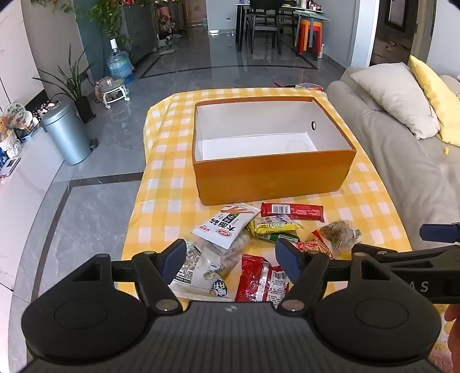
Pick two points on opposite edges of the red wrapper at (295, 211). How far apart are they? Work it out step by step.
True span ≈ 11.9 cm
Edge pixels: (260, 208), (323, 214)
Span in pixels = √((323 − 260)² + (214 − 208)²) = 63 px
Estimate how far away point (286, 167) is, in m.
0.346
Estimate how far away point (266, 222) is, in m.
0.346
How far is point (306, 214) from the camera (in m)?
0.371
